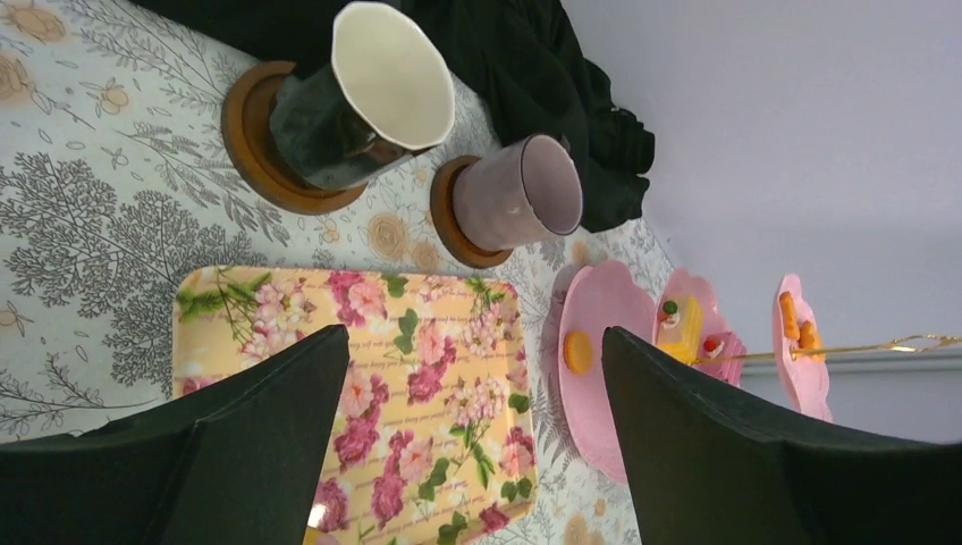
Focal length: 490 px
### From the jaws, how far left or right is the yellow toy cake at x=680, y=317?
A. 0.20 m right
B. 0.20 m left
A

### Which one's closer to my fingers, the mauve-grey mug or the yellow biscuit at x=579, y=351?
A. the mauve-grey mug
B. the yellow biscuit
A

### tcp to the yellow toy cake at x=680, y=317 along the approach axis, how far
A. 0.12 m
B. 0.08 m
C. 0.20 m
C

